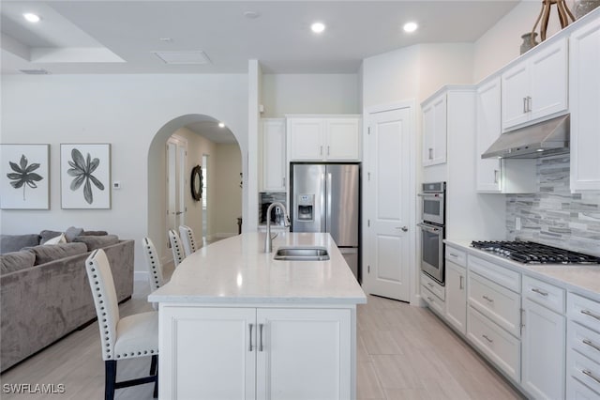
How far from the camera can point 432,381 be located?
2369mm

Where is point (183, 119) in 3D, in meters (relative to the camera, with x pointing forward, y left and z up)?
(5.28, 1.83, 1.26)

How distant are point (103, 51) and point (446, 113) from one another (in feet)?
14.9

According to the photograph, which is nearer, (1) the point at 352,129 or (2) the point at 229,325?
(2) the point at 229,325

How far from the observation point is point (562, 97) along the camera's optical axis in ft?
6.88

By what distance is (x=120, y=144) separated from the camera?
5117mm

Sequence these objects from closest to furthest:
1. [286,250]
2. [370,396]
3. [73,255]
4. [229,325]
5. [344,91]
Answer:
[229,325] → [370,396] → [286,250] → [73,255] → [344,91]

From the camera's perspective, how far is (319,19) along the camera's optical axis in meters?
3.42

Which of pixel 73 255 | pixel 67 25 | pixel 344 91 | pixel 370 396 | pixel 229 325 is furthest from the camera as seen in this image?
pixel 344 91

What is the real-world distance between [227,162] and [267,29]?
665 cm

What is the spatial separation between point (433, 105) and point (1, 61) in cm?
571

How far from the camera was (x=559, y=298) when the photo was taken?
1791 millimetres

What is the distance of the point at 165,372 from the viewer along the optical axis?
4.70 feet

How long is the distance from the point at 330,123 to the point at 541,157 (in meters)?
2.50

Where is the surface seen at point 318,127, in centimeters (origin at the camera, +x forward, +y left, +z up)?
(459, -25, 99)

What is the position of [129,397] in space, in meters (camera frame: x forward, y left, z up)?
(2.19, 1.11, -1.28)

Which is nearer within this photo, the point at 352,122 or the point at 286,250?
the point at 286,250

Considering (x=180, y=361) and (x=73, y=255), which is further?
(x=73, y=255)

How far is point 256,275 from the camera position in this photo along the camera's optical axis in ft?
5.72

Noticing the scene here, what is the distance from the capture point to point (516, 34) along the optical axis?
10.5 feet

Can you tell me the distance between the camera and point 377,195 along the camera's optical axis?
4.28m

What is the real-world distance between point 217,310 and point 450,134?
2.82 m

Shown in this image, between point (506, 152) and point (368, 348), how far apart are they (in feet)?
6.30
